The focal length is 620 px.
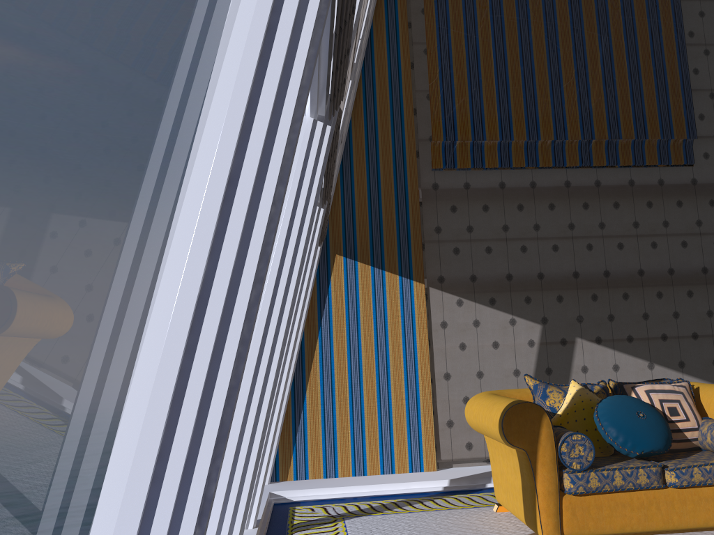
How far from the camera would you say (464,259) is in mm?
5865

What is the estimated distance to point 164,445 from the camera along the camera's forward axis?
1048 mm

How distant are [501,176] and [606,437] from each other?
3.01m

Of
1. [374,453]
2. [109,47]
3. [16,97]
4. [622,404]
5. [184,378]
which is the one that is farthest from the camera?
[109,47]

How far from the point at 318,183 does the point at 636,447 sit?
8.06ft

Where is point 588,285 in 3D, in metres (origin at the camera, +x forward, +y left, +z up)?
(5.95, -2.10, -0.11)

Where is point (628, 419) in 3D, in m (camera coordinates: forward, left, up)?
(3.72, -1.55, -0.88)

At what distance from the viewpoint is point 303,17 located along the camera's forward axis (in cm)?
119

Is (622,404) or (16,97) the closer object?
(622,404)

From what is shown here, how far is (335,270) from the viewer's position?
224 inches

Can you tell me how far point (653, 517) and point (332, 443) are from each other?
275cm

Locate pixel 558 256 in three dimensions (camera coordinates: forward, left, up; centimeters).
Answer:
(596, -181, 17)

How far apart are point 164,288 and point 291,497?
2477 millimetres

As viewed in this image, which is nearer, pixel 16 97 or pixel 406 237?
pixel 406 237

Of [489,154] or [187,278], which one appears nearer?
[187,278]

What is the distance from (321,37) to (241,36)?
8.03 feet

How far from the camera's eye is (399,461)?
5519 millimetres

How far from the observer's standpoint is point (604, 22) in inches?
244

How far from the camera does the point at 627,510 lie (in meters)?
3.55

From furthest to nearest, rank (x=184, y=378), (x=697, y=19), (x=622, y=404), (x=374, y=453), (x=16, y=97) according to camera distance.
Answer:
1. (x=16, y=97)
2. (x=697, y=19)
3. (x=374, y=453)
4. (x=622, y=404)
5. (x=184, y=378)

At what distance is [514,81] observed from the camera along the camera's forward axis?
19.7ft

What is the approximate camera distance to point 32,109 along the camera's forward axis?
2098cm

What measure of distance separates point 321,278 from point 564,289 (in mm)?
2325
